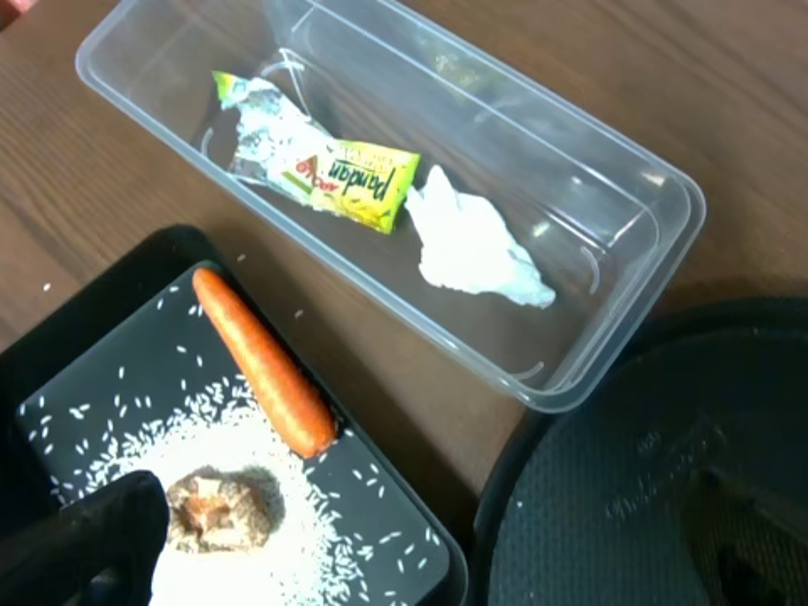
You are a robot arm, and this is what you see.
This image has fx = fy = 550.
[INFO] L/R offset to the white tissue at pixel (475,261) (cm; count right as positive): 2.9
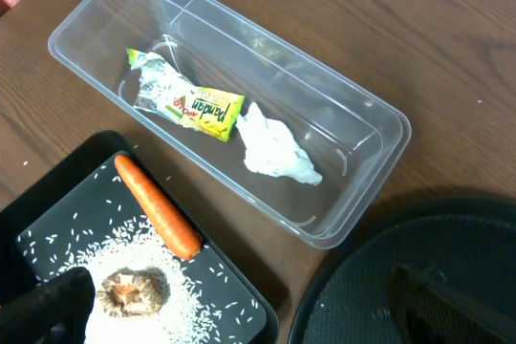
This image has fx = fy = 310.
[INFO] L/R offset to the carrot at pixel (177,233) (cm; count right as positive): -6.2
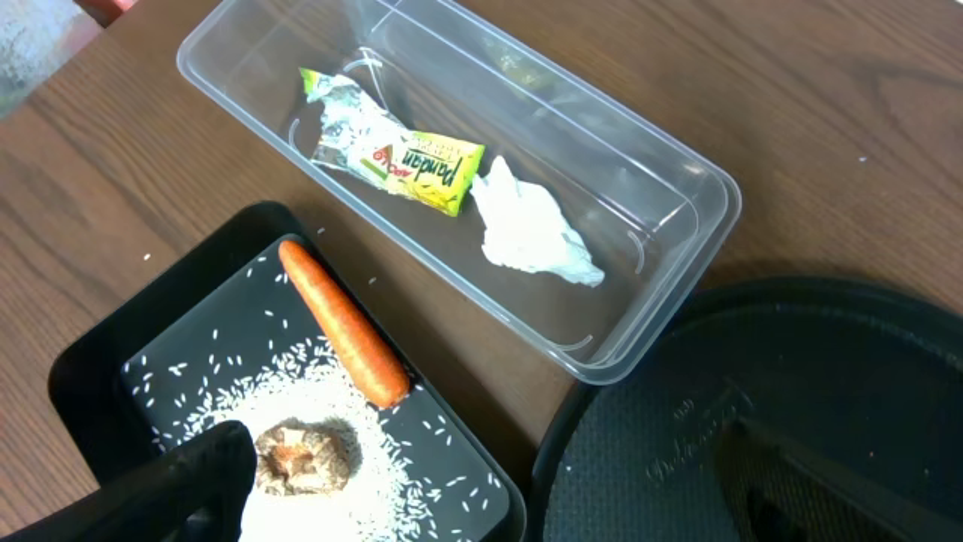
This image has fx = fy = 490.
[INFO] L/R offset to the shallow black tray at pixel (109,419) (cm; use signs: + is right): -25.2
